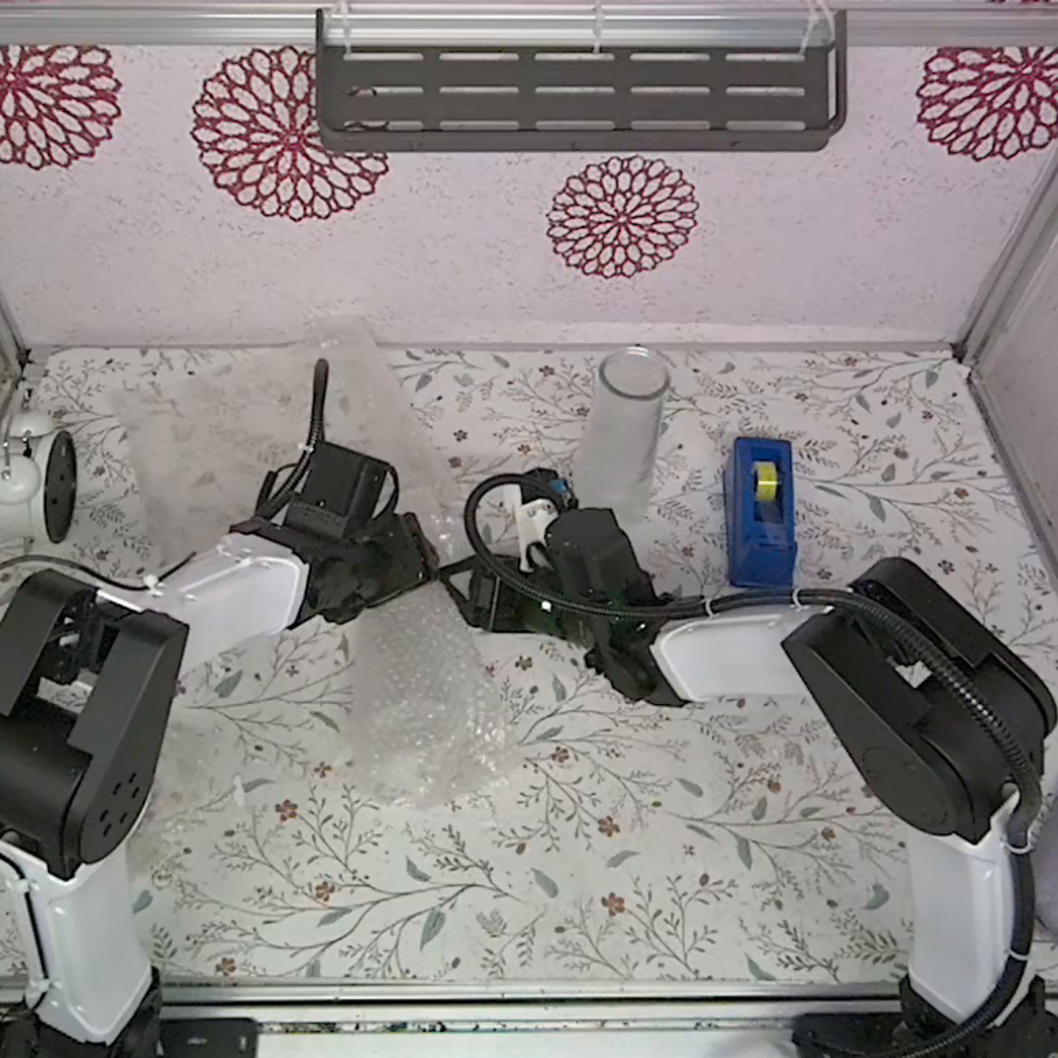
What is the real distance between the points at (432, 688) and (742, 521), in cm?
37.1
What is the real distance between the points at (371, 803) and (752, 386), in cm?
65.9
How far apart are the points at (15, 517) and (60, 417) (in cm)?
21.9
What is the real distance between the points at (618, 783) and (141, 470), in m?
0.60
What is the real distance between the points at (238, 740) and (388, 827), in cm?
16.1
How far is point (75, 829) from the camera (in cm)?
48.9
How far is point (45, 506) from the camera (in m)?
0.98
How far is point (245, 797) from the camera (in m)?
0.89
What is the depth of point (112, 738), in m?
0.50
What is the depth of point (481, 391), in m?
1.21
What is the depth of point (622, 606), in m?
0.79
